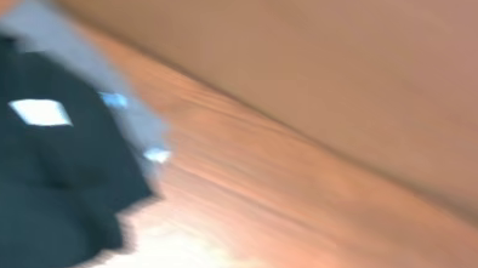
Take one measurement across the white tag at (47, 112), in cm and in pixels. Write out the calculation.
True size ≈ 4.4 cm
Endpoints: (16, 112), (66, 112)
Size in pixels = 66 - 16 = 50 px
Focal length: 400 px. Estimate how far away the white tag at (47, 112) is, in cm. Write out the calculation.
Depth = focal length × true size / size in pixels = 400 × 4.4 / 50 = 35.2 cm
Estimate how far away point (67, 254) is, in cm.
34.5
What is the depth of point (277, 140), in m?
0.683
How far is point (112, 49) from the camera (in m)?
0.611
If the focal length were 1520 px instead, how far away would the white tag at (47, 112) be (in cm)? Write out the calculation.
Depth = focal length × true size / size in pixels = 1520 × 4.4 / 50 = 133.8 cm
